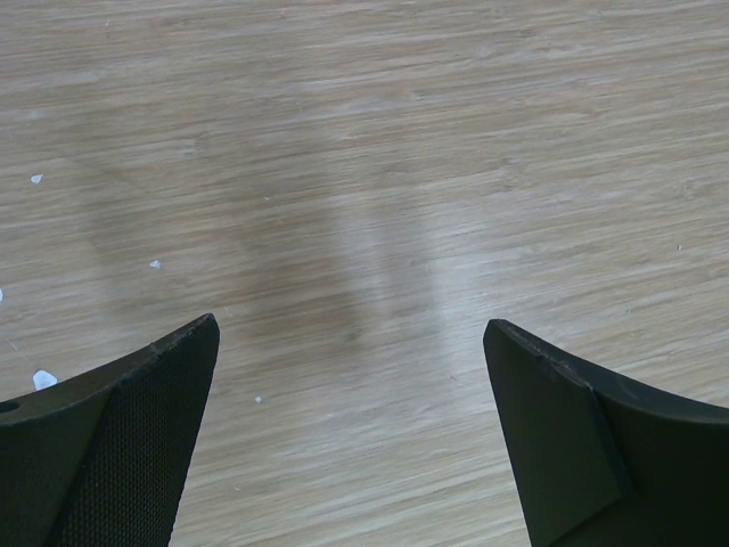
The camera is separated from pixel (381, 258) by 21.4 cm.
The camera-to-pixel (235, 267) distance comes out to 20.4 cm.
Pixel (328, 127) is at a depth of 20.7 cm.
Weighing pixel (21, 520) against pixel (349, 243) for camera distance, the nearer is pixel (21, 520).
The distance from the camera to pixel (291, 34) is 20.3 cm.
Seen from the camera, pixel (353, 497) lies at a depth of 21.8 cm.
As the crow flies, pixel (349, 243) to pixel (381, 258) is 1.7 cm.
